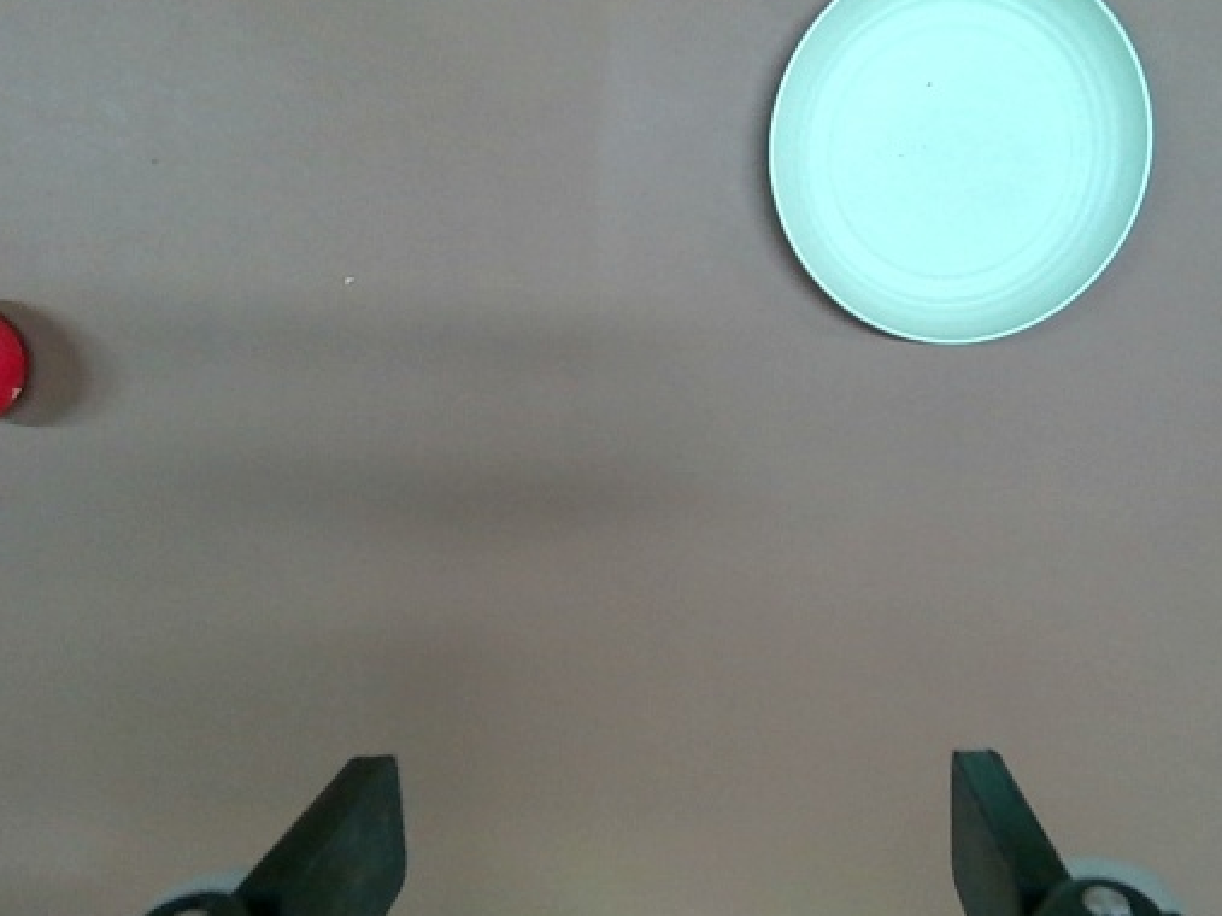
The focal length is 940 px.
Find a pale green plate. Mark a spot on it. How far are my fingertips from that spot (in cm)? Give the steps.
Where the fingertips would meet: at (677, 770), depth ≈ 16.4 cm
Pale green plate: at (960, 126), depth ≈ 56.0 cm
Ahead = object depth - fingertip depth = 56.0 - 16.4 = 39.6 cm
Right of the fingertips ≈ 14.4 cm
Down from the fingertips ≈ -24.3 cm
Total distance = sqrt(ahead^2 + right^2 + down^2) = sqrt(39.6^2 + 14.4^2 + (-24.3)^2) = 48.6 cm
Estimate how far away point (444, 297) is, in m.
0.576
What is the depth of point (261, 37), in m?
0.541
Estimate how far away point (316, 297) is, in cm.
57.5
